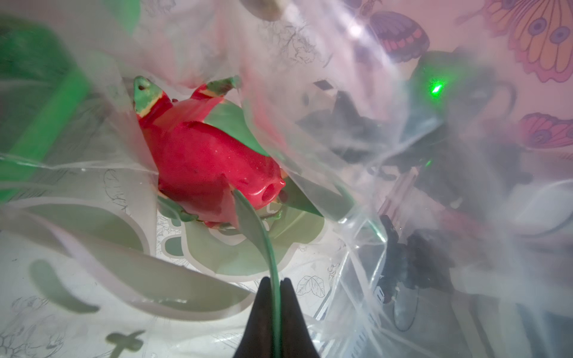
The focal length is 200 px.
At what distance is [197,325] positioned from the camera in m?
0.251

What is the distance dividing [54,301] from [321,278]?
346 mm

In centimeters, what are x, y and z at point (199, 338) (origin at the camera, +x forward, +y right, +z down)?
(25.1, -9.7, 19.1)

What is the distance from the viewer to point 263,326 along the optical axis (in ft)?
0.210

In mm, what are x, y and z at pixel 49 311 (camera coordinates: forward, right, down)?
(192, -218, 123)

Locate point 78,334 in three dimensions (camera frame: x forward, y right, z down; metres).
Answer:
(0.199, -0.198, 0.148)

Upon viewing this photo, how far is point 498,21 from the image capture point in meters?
0.417

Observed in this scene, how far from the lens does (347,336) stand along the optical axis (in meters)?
0.368

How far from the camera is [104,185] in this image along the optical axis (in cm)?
22.1

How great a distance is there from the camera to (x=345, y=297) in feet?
1.244

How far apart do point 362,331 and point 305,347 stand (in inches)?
17.03

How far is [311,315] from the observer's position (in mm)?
341

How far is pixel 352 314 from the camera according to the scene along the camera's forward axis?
14.95 inches

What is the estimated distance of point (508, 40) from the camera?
16.26 inches
